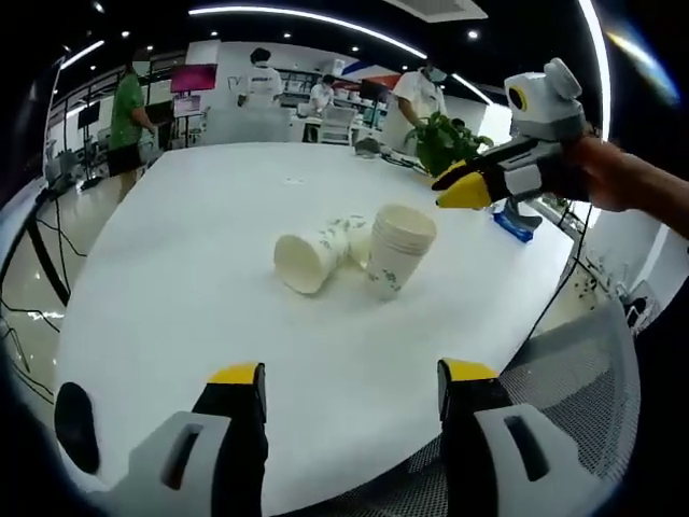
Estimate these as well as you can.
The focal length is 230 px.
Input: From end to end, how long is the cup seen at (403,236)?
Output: close to 12.1cm
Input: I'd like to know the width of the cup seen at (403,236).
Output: Close to 6.2cm.
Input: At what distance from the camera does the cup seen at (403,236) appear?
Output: Looks like 23.7cm.
